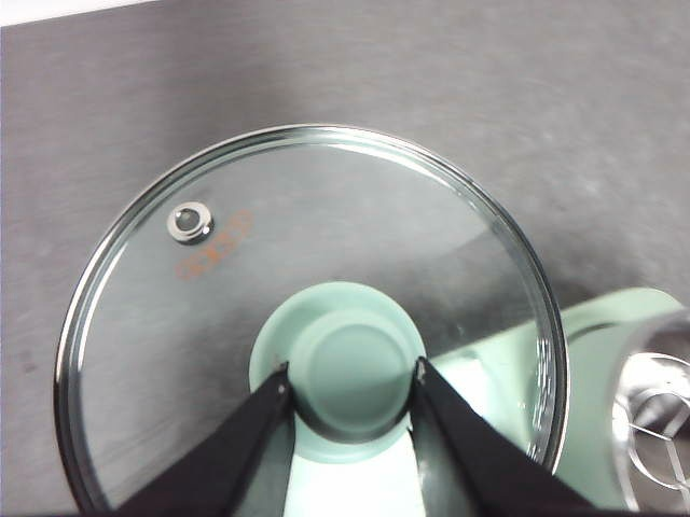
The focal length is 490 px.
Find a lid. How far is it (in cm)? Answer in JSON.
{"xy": [278, 212], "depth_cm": 41.3}
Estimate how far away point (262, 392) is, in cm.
10.2
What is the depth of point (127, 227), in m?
0.14
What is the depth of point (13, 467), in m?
0.34
